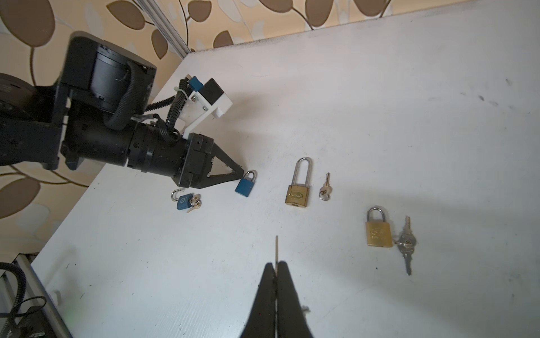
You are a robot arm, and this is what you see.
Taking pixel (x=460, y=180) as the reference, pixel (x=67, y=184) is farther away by 31.0 centimeters.
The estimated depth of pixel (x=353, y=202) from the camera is 24.6 centimeters.
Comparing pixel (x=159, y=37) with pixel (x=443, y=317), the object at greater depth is pixel (x=159, y=37).
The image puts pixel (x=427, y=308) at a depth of 17.8 centimeters.
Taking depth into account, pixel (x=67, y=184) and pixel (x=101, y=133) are 51.8 centimeters apart.
